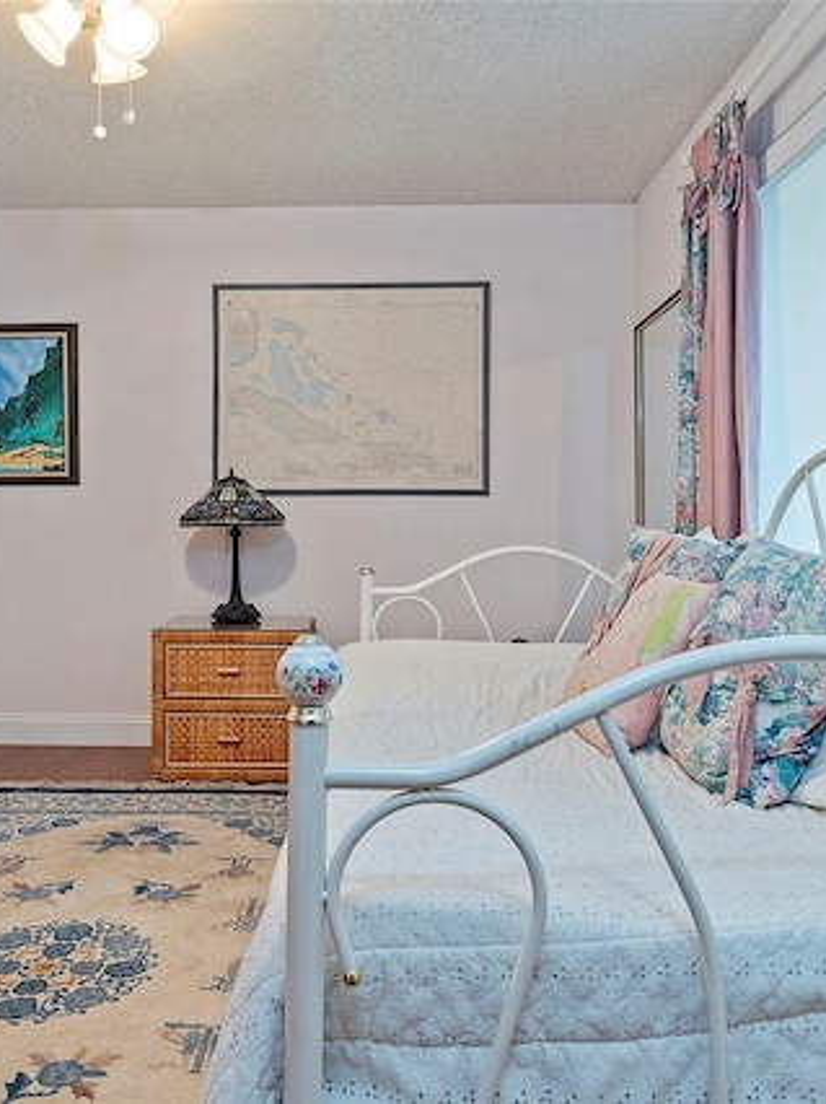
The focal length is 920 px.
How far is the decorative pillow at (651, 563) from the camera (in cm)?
206.1
